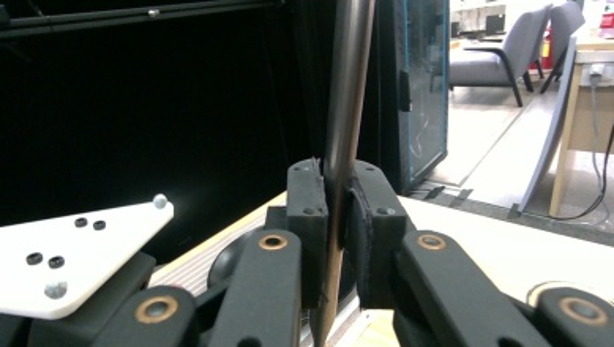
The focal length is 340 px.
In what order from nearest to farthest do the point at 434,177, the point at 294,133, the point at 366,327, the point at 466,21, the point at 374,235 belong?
1. the point at 374,235
2. the point at 366,327
3. the point at 294,133
4. the point at 434,177
5. the point at 466,21

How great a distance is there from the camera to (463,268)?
0.205 ft

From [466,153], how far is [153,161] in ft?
6.294

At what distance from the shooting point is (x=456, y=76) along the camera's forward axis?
118.24 inches

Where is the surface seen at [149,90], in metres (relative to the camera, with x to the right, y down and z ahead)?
(-0.526, -0.277, 1.128)

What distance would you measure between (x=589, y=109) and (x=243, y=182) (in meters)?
1.394

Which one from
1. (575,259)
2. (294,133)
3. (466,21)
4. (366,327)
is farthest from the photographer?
(466,21)

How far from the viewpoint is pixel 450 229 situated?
1.717 ft

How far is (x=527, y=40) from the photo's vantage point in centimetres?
286.0

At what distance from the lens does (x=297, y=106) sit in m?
1.637

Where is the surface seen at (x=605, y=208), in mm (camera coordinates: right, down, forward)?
(1339, 159, 1546)

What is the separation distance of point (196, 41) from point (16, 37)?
20.57 inches

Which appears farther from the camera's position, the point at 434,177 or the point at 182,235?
the point at 434,177

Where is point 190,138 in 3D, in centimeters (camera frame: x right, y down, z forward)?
(-43.5, -13.3, 127.0)

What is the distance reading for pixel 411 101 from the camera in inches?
61.54

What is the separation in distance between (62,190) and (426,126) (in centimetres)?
167.0

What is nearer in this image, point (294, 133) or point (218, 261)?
point (218, 261)

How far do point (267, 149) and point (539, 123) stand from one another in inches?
85.35

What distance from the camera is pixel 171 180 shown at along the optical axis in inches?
48.98

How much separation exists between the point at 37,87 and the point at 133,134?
281 millimetres

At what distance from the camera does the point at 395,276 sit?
77 mm

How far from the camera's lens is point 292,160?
5.564 ft

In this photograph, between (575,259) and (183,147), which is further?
(183,147)
